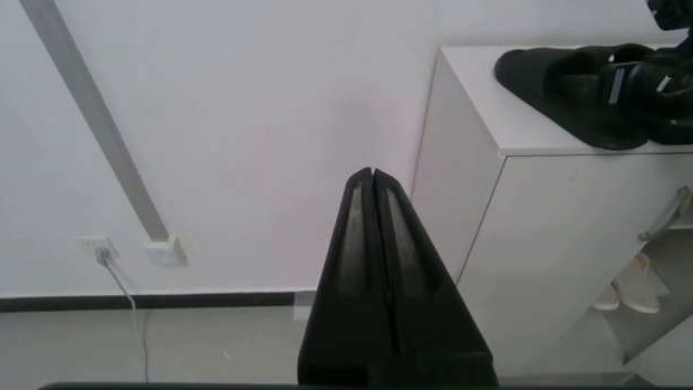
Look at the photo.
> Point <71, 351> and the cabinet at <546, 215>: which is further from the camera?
Point <71, 351> is more distant.
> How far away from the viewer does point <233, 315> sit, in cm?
Looks like 105.1 cm.
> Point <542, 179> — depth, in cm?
Maybe 38.6 cm.
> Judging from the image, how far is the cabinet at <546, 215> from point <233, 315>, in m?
The distance is about 0.900 m.
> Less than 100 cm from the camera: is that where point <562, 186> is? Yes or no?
Yes.
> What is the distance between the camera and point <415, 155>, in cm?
72.0 cm or so.
